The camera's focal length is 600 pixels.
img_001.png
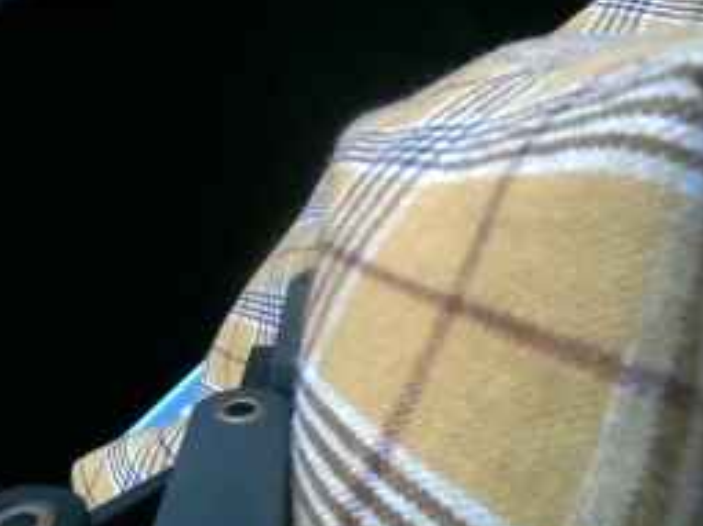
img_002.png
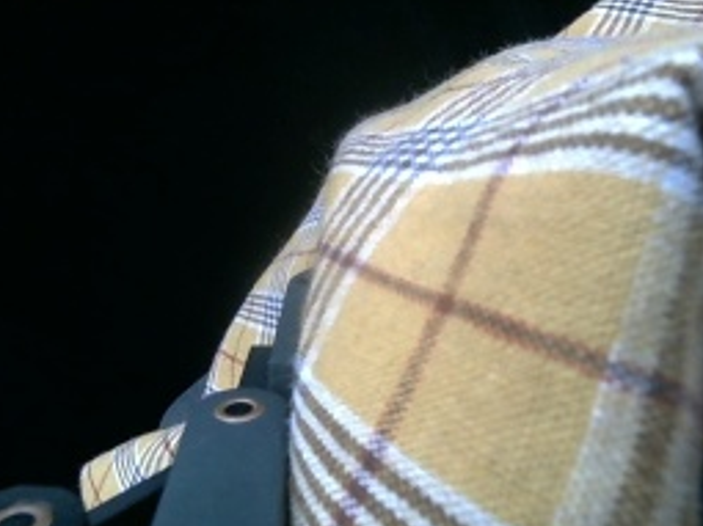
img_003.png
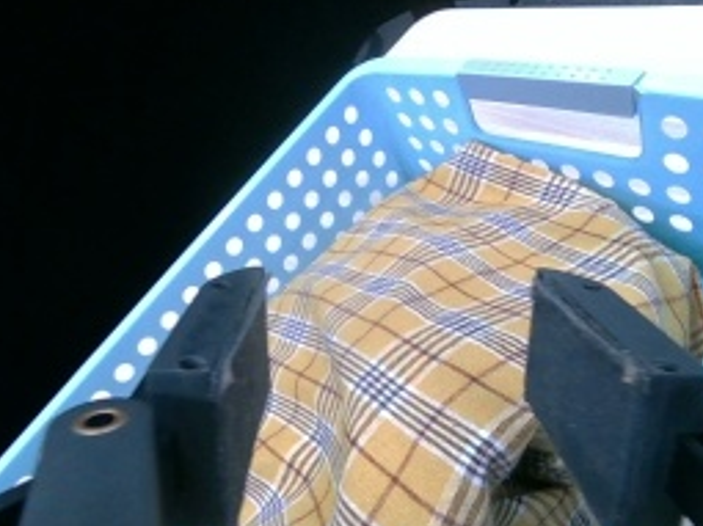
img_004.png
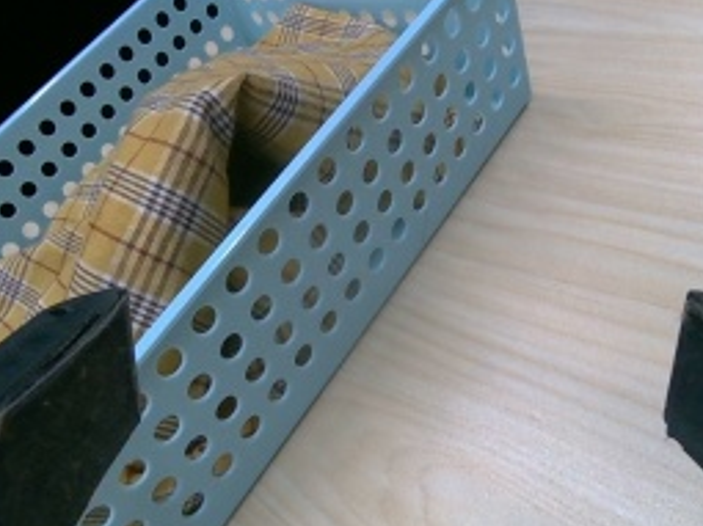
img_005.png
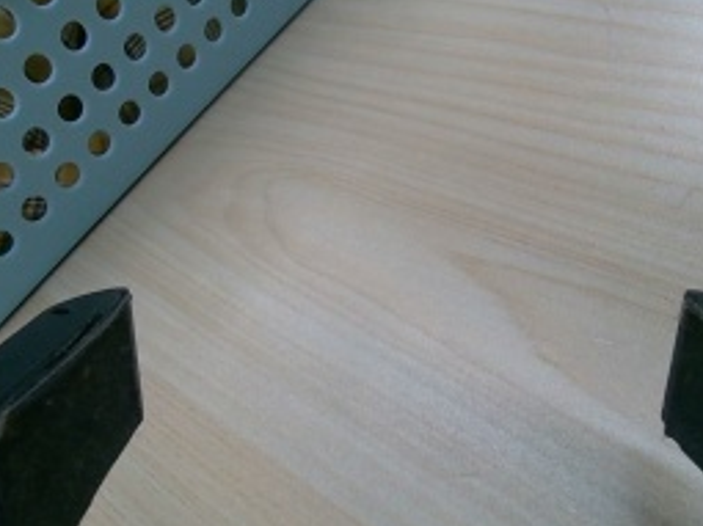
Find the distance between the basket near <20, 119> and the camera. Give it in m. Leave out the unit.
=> 0.17
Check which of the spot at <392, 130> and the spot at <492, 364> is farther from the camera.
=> spot at <392, 130>
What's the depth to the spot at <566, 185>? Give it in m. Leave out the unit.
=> 0.17
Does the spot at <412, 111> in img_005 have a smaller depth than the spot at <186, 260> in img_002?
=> Yes.
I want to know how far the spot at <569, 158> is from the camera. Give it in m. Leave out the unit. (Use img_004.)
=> 0.25
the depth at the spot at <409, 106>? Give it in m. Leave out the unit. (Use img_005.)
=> 0.20
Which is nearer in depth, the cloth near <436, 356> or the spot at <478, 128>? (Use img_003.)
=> cloth near <436, 356>
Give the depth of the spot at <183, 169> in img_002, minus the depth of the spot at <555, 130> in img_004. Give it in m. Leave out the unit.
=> 0.79
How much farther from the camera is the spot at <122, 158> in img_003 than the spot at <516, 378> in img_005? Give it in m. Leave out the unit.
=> 0.89
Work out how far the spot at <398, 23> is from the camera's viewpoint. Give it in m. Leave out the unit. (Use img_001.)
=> 1.33
